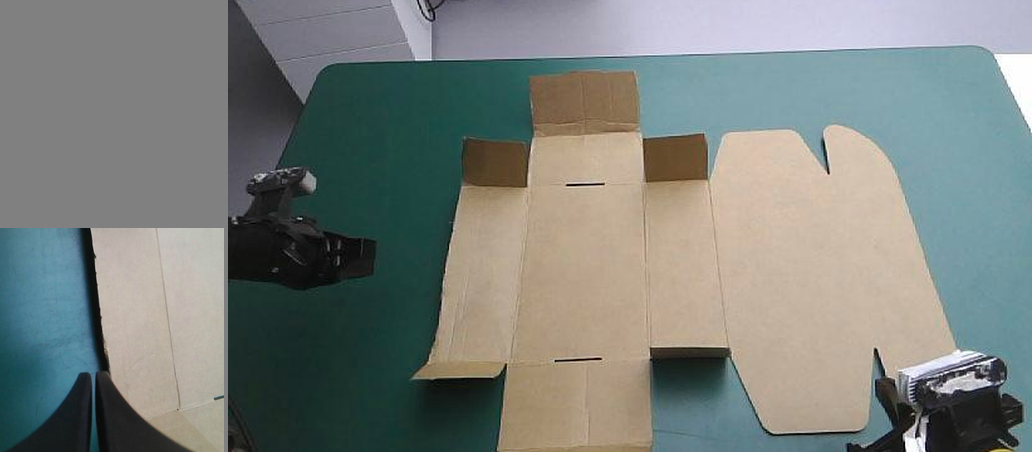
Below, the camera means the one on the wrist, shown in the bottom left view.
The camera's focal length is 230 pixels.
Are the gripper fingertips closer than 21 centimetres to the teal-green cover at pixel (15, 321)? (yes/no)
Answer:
yes
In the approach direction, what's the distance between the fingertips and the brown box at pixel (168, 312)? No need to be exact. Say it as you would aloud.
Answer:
eighteen centimetres
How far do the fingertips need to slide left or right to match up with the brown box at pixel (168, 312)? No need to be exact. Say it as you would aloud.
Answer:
ten centimetres right
